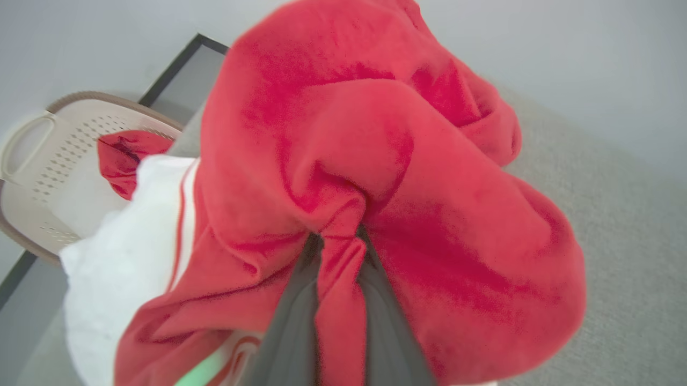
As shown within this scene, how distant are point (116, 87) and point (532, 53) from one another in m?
0.704

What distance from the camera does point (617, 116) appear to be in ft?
1.004

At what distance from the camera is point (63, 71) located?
0.396m

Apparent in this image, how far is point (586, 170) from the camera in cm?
20.6

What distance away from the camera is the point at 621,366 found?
0.154 m

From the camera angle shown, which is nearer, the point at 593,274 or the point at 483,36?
the point at 593,274

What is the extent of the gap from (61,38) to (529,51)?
657mm

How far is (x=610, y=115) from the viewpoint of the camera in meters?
0.310

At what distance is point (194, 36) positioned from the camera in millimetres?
620

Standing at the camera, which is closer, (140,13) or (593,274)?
(593,274)

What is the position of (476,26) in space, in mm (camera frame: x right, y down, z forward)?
(156, -209, 298)

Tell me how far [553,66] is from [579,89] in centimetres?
4.6

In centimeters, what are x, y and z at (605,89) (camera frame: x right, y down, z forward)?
(30.6, -13.5, 28.8)

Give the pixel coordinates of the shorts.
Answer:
(375, 139)

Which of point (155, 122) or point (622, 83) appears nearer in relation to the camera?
point (622, 83)

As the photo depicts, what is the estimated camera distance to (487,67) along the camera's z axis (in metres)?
0.336

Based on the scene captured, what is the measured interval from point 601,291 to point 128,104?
63.4 centimetres

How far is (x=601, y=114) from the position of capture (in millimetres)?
314
